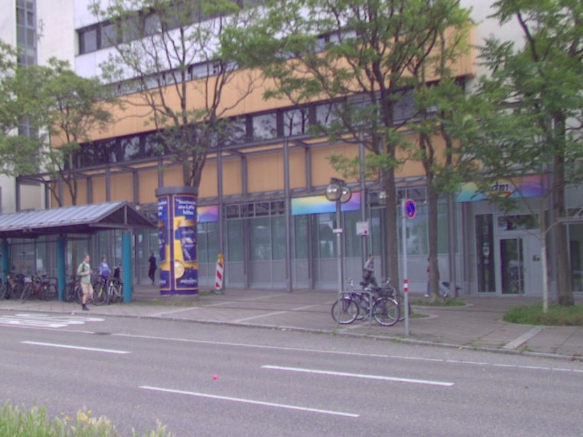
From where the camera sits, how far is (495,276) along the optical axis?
1324 inches

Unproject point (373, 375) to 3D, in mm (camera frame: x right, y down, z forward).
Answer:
(1228, 2346, 11011)

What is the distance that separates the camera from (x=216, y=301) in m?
26.8

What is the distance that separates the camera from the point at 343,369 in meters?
11.5

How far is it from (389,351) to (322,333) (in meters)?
2.91

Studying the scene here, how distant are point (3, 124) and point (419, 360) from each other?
2617 centimetres

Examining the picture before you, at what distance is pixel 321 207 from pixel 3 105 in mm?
16493

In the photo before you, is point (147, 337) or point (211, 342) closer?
point (211, 342)

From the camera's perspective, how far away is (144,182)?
3663 cm

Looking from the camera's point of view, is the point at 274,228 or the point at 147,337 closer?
the point at 147,337

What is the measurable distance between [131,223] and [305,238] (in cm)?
889

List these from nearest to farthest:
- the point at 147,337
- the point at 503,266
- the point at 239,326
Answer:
the point at 147,337, the point at 239,326, the point at 503,266

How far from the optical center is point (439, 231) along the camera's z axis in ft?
82.0

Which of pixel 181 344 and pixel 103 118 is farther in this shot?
pixel 103 118

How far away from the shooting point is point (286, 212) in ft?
98.5

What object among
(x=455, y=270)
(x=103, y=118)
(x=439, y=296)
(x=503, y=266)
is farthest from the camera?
(x=103, y=118)

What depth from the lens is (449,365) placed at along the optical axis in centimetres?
1232

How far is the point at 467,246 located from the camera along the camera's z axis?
95.5 ft

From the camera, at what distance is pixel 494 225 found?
31636 mm

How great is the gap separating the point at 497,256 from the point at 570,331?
1213 centimetres

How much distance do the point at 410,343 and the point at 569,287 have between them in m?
9.83

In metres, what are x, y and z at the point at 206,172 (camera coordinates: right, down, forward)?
(-4.26, -2.24, 34.85)

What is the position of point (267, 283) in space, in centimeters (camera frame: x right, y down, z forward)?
(-123, 298, 3318)
